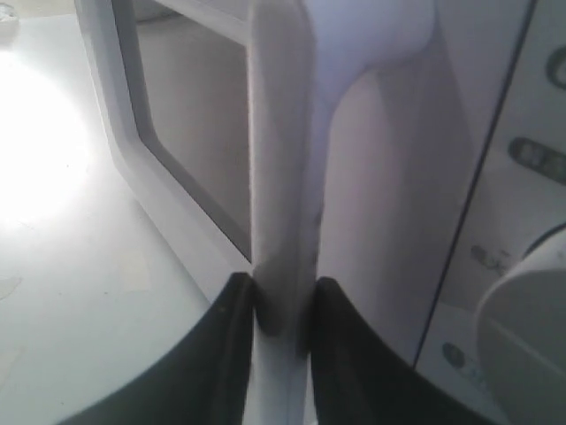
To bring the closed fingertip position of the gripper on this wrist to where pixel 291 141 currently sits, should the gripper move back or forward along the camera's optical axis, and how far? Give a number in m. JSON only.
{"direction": "back", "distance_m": 0.033}

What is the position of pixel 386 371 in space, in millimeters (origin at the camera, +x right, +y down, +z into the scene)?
(18, 30, 74)

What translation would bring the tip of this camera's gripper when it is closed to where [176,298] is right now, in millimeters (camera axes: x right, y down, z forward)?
(-74, 42, 190)

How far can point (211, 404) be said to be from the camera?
6.5 centimetres

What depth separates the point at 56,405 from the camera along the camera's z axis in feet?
0.804

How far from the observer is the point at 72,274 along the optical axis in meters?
0.328

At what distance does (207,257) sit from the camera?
268mm

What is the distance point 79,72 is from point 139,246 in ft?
1.483

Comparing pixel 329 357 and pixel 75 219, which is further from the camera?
pixel 75 219

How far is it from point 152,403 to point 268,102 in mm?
55

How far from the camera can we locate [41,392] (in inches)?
9.90

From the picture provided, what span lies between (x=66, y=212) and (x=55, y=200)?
2.6 cm

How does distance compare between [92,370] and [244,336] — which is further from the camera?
[92,370]

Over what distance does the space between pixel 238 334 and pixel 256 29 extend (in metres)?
0.060

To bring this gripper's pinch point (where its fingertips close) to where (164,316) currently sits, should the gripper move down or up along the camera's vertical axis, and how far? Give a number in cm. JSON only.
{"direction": "down", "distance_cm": 5.1}

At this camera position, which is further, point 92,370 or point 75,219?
point 75,219

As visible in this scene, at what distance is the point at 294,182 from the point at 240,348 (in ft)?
0.112

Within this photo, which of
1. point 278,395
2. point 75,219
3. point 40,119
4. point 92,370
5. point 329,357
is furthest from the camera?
point 40,119

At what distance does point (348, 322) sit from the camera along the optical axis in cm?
9.1

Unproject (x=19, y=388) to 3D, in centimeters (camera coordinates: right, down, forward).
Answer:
(-15.1, 11.1, 25.3)

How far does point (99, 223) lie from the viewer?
378 millimetres

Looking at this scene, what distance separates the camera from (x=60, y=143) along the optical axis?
19.51 inches

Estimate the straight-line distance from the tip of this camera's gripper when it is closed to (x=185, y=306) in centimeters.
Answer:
20.1

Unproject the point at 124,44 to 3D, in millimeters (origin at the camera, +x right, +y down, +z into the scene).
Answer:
(-109, -104, 304)

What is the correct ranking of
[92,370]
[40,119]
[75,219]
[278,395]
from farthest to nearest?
[40,119] → [75,219] → [92,370] → [278,395]

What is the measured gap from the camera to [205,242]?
0.874ft

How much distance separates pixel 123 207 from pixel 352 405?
36.9 centimetres
